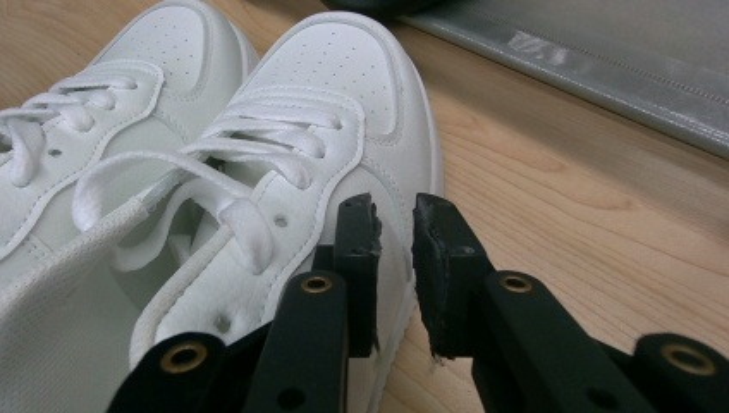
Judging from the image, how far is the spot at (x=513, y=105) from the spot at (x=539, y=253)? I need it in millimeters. Looks like 87 mm.
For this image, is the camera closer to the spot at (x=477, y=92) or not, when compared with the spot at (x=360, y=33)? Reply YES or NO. NO
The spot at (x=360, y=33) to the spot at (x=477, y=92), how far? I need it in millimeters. It's about 82 mm.
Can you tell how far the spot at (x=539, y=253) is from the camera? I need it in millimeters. Approximately 169 mm.
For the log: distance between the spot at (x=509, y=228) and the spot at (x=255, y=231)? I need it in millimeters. Just about 131 mm.
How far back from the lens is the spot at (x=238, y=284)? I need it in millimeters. I'd estimate 79 mm.
